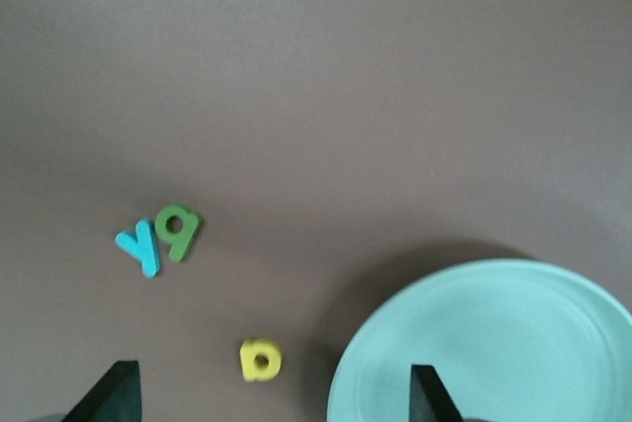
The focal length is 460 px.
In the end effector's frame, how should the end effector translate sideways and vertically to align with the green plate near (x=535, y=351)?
Right 15.3 cm, down 4.4 cm.

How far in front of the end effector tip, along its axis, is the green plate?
11.6 cm.

